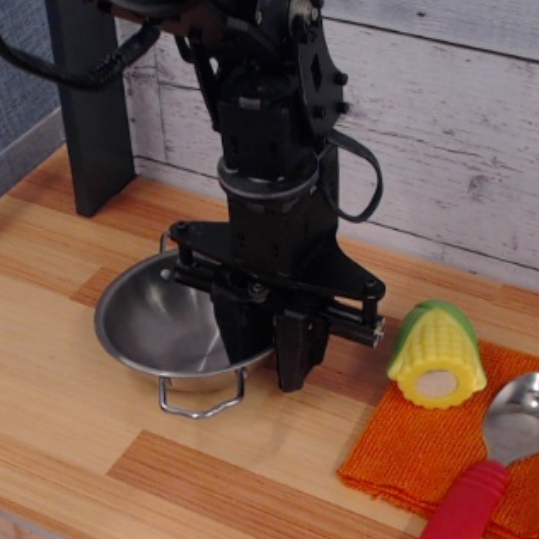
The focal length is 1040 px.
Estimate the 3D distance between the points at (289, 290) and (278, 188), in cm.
6.5
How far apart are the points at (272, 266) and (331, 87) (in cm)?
7.6
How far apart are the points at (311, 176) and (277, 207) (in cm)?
1.8
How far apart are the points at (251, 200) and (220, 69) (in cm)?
5.1
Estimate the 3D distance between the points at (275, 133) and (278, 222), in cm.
3.9
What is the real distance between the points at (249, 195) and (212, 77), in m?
0.046
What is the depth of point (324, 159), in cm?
42.5
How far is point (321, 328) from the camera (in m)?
0.448
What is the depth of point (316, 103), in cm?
38.3
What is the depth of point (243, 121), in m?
0.387
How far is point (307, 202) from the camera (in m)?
0.423
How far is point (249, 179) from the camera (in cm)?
40.3
